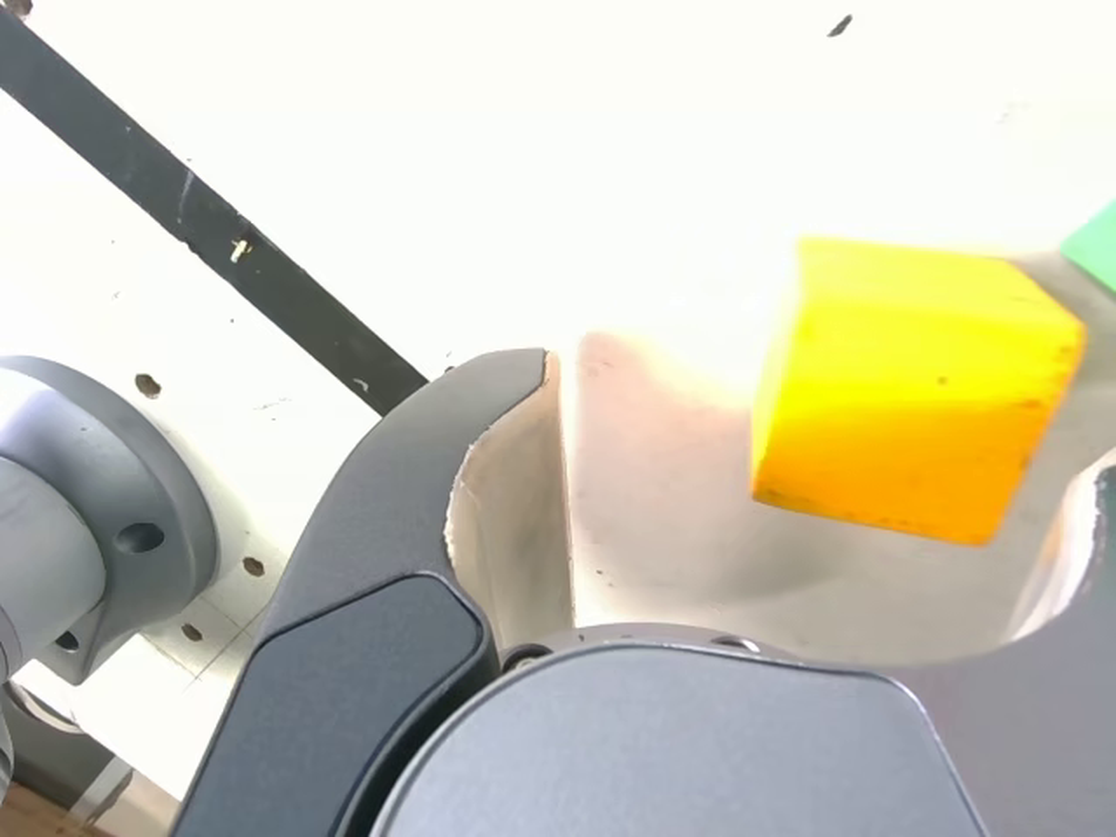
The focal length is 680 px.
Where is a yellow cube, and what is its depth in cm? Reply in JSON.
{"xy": [919, 367], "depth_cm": 10.4}
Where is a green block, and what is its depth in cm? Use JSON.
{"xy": [1090, 248], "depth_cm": 12.0}
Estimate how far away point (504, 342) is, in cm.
16.6
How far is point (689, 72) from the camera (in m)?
0.128
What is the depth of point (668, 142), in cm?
13.5
